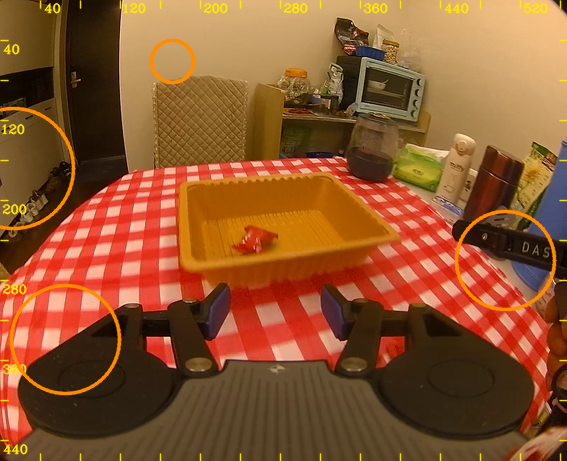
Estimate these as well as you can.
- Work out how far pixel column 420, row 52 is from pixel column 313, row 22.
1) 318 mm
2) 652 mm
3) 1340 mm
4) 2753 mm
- 2
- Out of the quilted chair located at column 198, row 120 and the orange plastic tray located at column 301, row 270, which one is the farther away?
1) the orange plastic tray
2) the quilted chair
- 2
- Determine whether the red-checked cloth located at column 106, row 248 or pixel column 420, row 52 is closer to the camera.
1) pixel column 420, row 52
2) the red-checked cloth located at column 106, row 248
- 2
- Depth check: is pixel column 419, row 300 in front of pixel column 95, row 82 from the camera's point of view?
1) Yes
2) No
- 1
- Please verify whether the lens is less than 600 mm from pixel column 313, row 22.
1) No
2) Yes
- 1
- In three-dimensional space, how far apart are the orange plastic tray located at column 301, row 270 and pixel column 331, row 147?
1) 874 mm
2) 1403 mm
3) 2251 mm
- 2
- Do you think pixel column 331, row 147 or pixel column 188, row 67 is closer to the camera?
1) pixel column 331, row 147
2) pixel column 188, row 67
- 2
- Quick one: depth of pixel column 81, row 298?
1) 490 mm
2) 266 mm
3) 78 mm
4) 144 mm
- 2
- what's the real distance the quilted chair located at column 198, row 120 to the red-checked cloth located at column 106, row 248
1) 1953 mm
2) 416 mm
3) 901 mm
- 3
